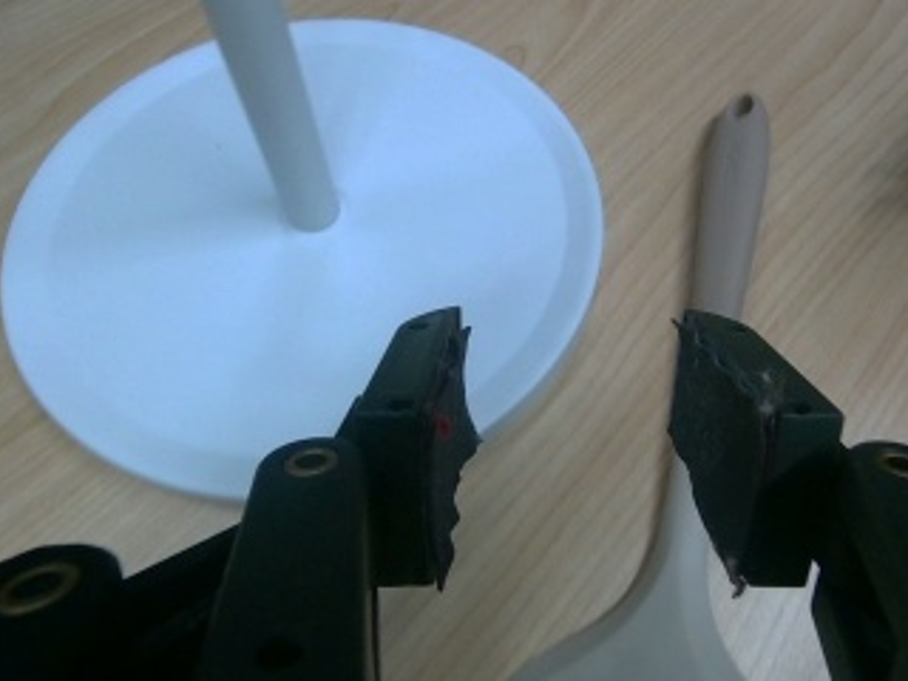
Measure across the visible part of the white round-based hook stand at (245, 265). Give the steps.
True size ≈ 20.9 cm
Opposite edges: (4, 330), (593, 173)
Size in the image = sqrt((593 - 4)^2 + (330 - 173)^2) = 610 px
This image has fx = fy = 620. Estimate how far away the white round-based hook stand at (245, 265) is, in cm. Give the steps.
Depth = focal length * true size / size in the image = 620 * 20.9 / 610 = 21.2 cm
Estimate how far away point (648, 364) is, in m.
0.215
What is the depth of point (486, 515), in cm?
19.0
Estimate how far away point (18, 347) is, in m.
0.195
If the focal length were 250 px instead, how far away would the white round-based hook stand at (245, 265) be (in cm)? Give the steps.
Depth = focal length * true size / size in the image = 250 * 20.9 / 610 = 8.6 cm
